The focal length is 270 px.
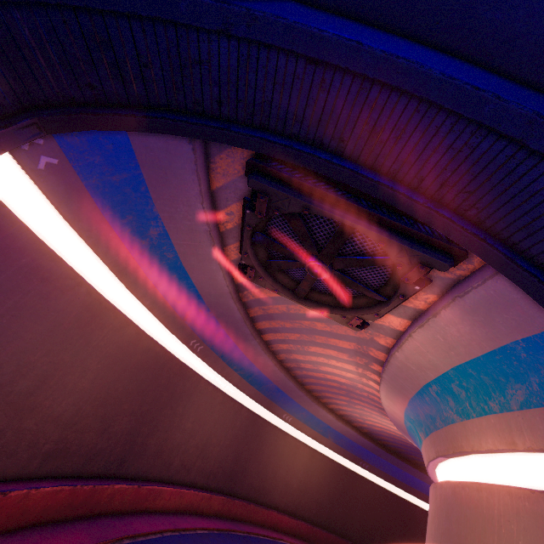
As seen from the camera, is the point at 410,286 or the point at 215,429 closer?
the point at 410,286

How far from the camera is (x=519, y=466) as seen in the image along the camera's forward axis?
7723 millimetres

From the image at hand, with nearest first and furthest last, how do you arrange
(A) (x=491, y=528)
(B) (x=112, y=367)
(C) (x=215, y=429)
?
1. (A) (x=491, y=528)
2. (B) (x=112, y=367)
3. (C) (x=215, y=429)

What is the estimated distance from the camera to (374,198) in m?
6.91

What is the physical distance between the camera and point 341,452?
32.5 m

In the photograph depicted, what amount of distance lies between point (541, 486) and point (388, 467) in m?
34.2

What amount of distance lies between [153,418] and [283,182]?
15.5 meters

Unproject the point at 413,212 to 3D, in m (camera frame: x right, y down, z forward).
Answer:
(3.17, -1.32, 6.10)

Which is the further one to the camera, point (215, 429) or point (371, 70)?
point (215, 429)

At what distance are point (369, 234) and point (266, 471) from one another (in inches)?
1101

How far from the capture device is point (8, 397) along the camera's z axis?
27.5 ft

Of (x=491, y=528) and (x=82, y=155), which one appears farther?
(x=491, y=528)

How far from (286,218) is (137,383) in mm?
11838

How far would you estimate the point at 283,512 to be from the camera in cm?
2695

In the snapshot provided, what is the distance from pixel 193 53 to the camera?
516 centimetres

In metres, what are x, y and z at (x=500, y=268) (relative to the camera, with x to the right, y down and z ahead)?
(4.75, -0.08, 5.66)

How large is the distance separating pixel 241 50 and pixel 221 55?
42cm

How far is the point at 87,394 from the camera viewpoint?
1123 centimetres

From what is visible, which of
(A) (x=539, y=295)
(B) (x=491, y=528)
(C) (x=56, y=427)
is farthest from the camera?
(C) (x=56, y=427)

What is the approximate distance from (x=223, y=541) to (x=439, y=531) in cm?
1400

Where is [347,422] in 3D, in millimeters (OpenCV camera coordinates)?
(8396, 16745, 30359)

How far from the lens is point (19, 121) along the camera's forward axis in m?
5.30

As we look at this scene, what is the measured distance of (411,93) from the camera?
4516mm
